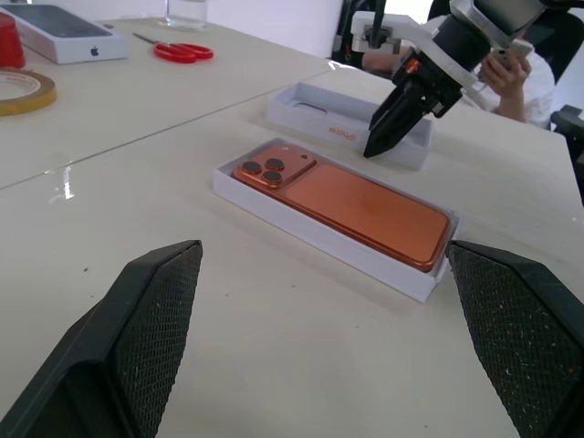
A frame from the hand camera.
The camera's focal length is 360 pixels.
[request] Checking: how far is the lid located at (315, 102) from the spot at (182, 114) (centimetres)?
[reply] approximately 17.6 cm
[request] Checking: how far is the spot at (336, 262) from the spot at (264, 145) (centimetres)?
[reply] approximately 12.6 cm
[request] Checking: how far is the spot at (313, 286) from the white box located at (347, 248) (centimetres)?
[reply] approximately 3.5 cm
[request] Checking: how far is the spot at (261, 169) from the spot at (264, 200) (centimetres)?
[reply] approximately 3.1 cm
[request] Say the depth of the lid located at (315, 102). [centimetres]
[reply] approximately 46.6 cm
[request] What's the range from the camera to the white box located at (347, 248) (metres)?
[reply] approximately 0.231 m
